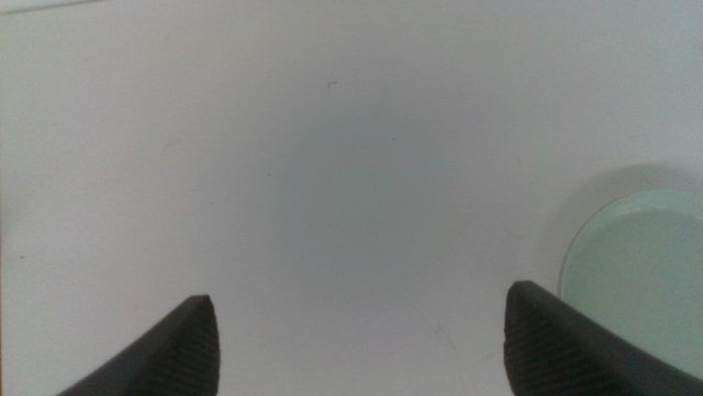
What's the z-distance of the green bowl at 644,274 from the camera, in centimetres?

In camera coordinates, the green bowl at 644,274 has a depth of 39.4 cm.

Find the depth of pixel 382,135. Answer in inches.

Measured from the camera, pixel 382,135 is 17.2 in away.

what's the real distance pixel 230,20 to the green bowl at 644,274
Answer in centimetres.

Measured point to point, pixel 230,20 and the green bowl at 644,274 are 42.0 cm apart.

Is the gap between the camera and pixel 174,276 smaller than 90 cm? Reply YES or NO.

YES.

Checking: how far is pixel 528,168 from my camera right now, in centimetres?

The depth of pixel 528,168 is 42.7 cm.

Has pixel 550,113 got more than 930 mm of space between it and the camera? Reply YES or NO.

NO.

